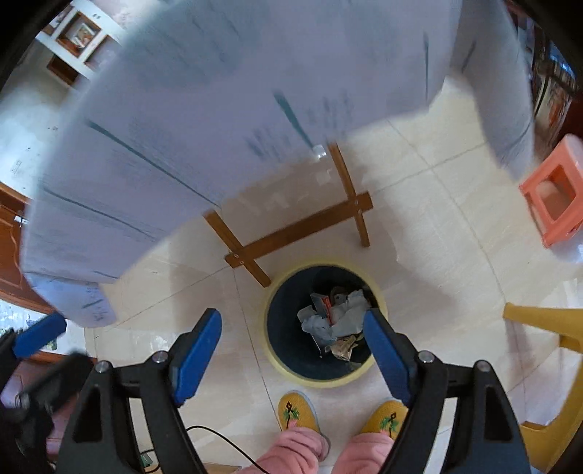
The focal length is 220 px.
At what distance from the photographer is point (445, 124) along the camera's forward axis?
0.63 m

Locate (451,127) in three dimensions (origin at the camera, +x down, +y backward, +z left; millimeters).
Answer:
(-492, -616, -634)

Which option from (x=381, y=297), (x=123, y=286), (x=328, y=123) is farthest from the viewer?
(x=123, y=286)

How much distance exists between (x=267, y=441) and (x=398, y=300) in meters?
0.63

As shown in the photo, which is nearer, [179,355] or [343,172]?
[179,355]

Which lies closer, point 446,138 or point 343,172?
point 343,172

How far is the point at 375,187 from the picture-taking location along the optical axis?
67.2 centimetres

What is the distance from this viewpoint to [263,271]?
0.69 meters

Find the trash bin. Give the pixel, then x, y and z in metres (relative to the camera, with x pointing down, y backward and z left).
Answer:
(277,361), at (0.207, -0.382, 0.028)

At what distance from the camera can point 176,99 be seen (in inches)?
3.73

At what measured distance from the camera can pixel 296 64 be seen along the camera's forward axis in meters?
0.10

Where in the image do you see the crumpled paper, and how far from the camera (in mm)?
(343, 314), 479 mm

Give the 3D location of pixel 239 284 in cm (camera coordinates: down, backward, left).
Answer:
(11.7, -75.5, 18.6)

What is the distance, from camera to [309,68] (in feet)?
0.32

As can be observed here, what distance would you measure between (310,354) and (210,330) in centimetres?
46.8

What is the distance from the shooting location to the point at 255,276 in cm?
66.4

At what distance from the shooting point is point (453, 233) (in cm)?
53.5

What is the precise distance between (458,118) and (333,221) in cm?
77.1

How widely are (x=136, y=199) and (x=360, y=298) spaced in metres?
0.44
